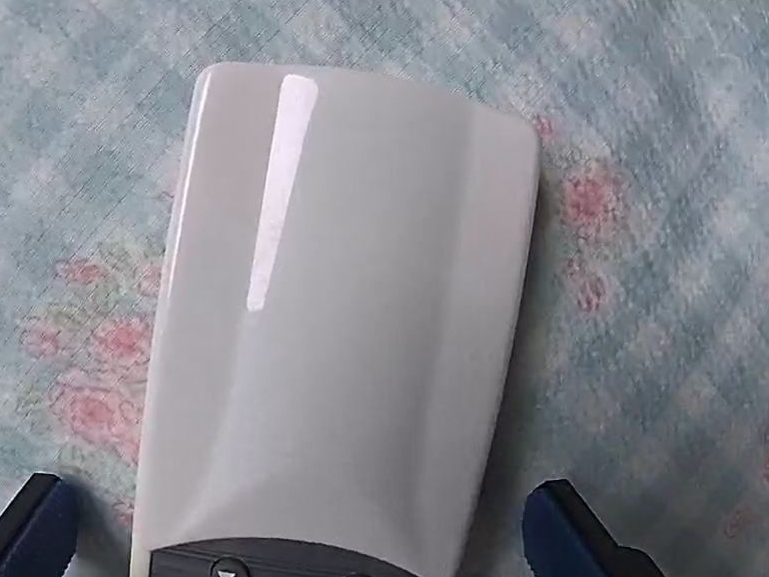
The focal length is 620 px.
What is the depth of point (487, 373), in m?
0.079
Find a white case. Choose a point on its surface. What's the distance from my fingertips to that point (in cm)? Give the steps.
Where the fingertips would meet: pixel (301, 477), depth ≈ 13.1 cm
White case: pixel (349, 226), depth ≈ 7.5 cm
Ahead = object depth − fingertip depth = 7.5 − 13.1 = -5.6 cm
Right of the fingertips ≈ 0.6 cm
Down from the fingertips ≈ -4.6 cm
Distance = √(ahead² + right² + down²) = √((-5.6)² + 0.6² + (-4.6)²) = 7.3 cm
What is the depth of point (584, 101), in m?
0.091
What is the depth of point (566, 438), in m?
0.097
